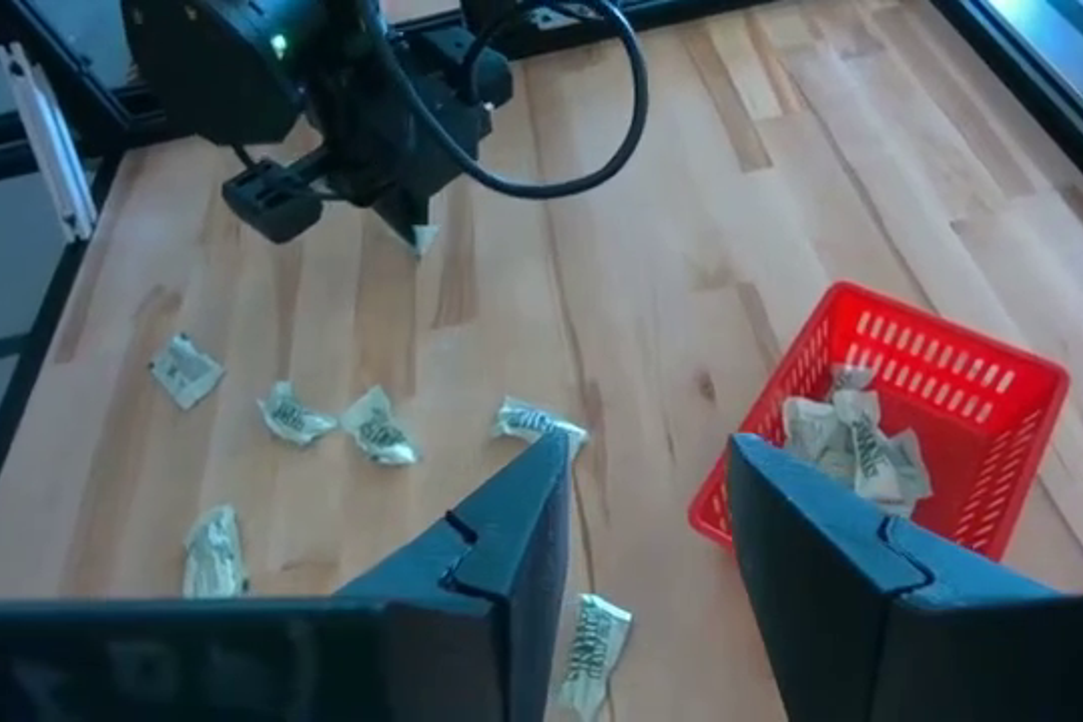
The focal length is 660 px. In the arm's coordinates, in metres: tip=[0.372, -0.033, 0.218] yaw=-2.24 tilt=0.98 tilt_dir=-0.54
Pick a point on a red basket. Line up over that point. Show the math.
Red basket: pixel (967, 390)
Going straight down, the gripper lands at: (718, 682)
Gap right in the picture ≈ 0.137 m
Gap up in the picture ≈ 0.126 m
Picture right, in the arm's axes = (cos(yaw), sin(yaw)) = (cos(-2.24), sin(-2.24)) = (-0.620, -0.784)
Picture up, in the arm's axes = (-sin(yaw), cos(yaw)) = (0.784, -0.620)
Move = gap right × picture right + gap up × picture up = 0.137 × (-0.620, -0.784) + 0.126 × (0.784, -0.620) = (0.014, -0.186) m
Target = tip + move = (0.372, -0.033) + (0.014, -0.186) = (0.386, -0.219) m
Distance to move = √(0.014² + (-0.186)²) = 0.187 m
Lined up already (within 0.02 m)? 0.187 ≥ 0.02, so no
